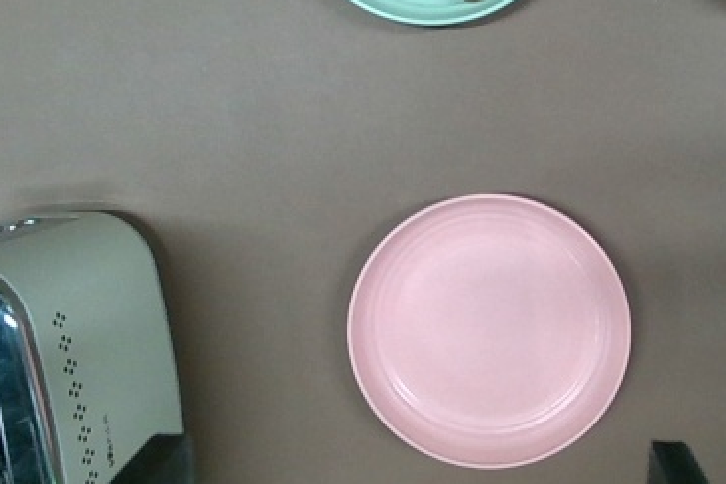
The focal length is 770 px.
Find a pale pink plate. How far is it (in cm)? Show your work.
Pixel: (490, 328)
Edge pixels: (348, 332), (631, 332)
Span in the image = 631 - 348 = 283 px
Physical span: about 20.3 cm
Depth = focal length * physical span / span in the image = 770 * 20.3 / 283 = 55.2 cm
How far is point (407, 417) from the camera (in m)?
0.559
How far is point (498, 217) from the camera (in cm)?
54.8
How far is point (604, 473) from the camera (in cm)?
57.4
